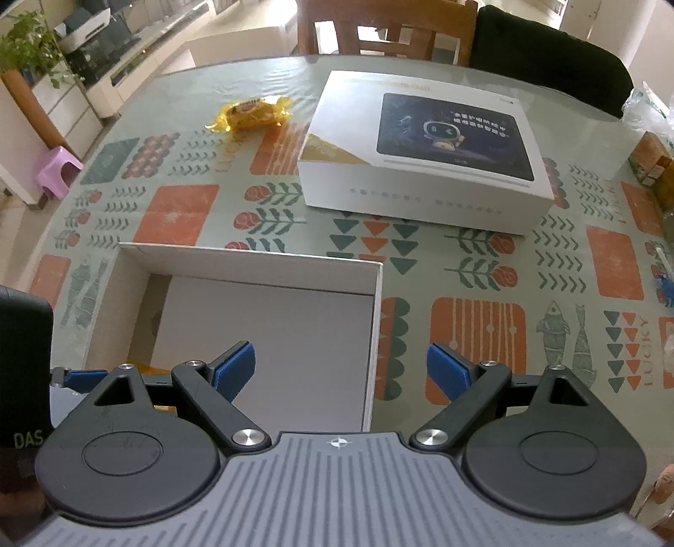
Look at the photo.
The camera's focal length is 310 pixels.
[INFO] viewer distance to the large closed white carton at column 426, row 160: 26.7 centimetres
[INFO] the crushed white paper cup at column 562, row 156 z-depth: No crushed white paper cup in this image
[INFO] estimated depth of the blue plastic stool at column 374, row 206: Not in view
